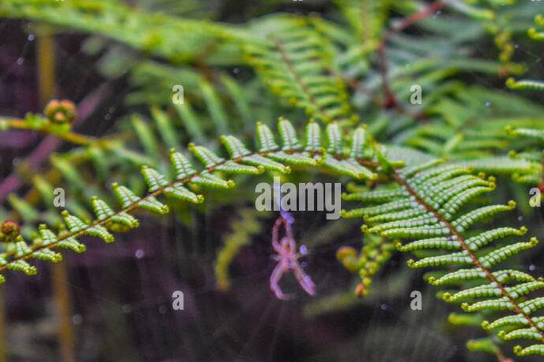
Give the depth of the spider near (288, 259) relative to the camera. 26.5 centimetres.
Not the pixel distance, the real one: how far is the spider near (288, 259) from the arching fern frond near (479, 279)? 8.0 centimetres.
Could you estimate how far the arching fern frond near (479, 279) is from the camera? 19.6 centimetres.
